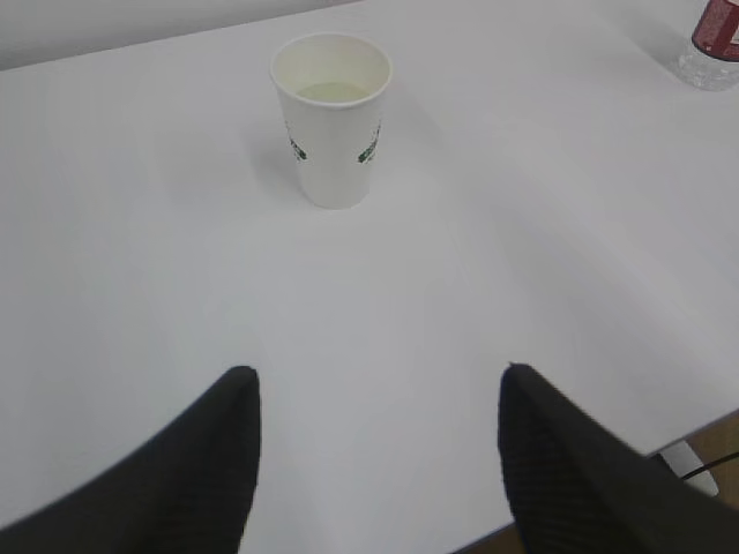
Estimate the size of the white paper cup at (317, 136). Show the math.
Actual size: about 12.4 cm
Edge pixels: (306, 194), (338, 34)
Apparent size = sqrt((338 - 306)^2 + (194 - 34)^2) = 163 px
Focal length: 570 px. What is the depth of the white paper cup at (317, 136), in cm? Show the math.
Depth = focal length * actual size / apparent size = 570 * 12.4 / 163 = 43.4 cm
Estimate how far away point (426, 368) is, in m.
0.376
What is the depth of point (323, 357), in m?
0.380
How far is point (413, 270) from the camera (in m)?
0.427
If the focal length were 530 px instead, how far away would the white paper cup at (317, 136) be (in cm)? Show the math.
Depth = focal length * actual size / apparent size = 530 * 12.4 / 163 = 40.3 cm
